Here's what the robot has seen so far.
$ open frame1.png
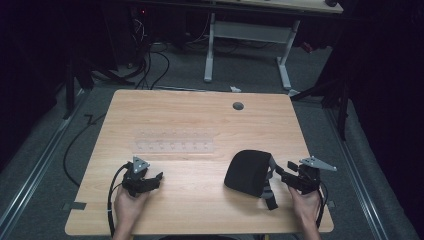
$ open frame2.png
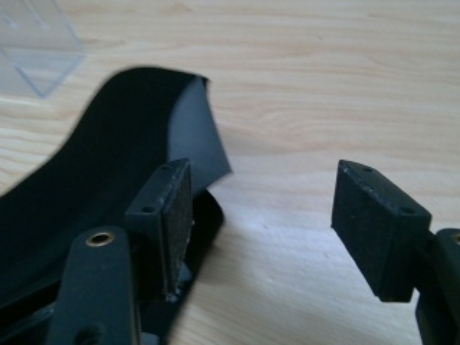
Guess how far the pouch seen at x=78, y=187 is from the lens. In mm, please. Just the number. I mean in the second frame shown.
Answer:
202
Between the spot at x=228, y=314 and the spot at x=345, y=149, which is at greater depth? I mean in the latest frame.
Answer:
spot at x=345, y=149
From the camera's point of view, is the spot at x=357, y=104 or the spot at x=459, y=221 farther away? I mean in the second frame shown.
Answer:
spot at x=357, y=104
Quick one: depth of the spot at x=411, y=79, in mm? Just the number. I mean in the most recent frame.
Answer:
214
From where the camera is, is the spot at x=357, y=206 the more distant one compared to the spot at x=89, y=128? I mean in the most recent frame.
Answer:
No.
